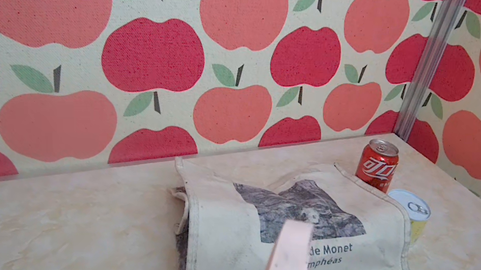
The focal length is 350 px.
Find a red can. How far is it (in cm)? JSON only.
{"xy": [379, 159], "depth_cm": 63.2}
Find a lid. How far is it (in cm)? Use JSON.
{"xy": [410, 201], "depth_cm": 61.8}
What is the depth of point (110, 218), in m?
0.555
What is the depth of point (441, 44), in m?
0.904
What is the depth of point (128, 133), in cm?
69.0
